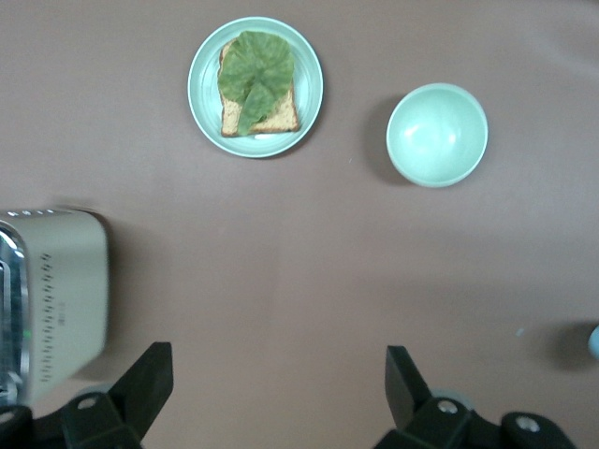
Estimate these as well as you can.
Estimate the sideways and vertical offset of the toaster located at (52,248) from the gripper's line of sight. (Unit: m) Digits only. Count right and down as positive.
[-0.307, -0.011]

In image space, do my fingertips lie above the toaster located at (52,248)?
no

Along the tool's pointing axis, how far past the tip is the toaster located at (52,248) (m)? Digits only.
0.294

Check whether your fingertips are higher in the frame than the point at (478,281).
no

